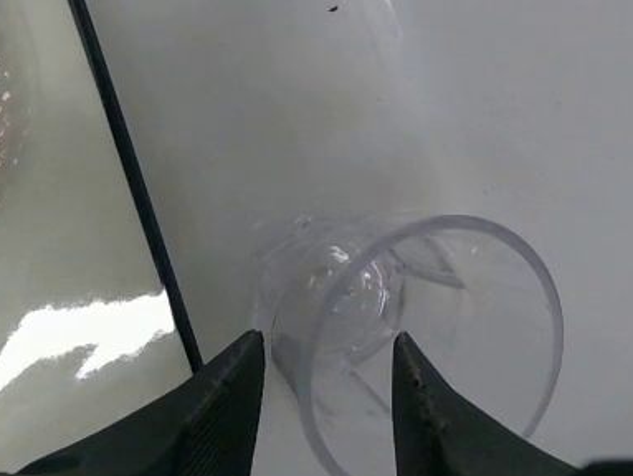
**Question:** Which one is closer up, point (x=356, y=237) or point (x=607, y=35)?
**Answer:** Point (x=356, y=237).

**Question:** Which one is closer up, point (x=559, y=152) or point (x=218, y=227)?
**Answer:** Point (x=218, y=227).

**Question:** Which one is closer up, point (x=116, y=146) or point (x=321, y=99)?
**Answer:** Point (x=116, y=146).

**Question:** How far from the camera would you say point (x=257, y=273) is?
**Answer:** 7.3 inches.

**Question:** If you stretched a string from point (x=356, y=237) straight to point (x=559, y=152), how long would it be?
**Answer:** 3.4 inches.

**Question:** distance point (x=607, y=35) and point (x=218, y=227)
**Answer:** 6.0 inches.

